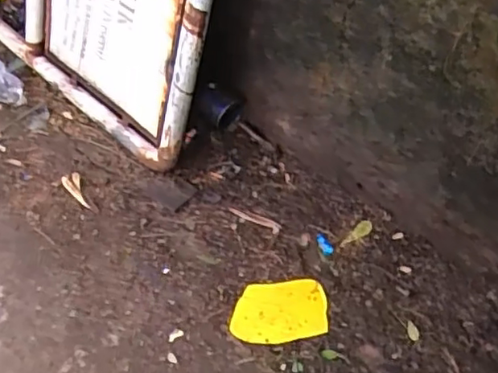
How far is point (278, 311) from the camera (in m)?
1.445
